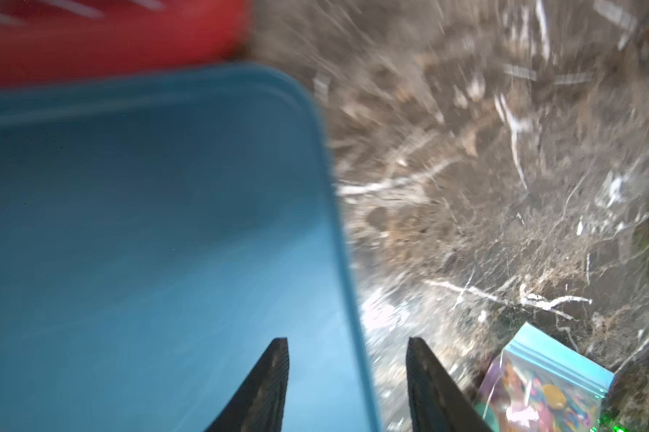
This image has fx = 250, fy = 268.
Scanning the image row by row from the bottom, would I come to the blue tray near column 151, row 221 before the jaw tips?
no

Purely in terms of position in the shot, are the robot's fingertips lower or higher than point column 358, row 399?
higher

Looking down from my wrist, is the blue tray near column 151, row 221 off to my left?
yes

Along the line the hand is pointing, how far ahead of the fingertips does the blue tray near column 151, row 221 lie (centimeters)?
5.9 cm

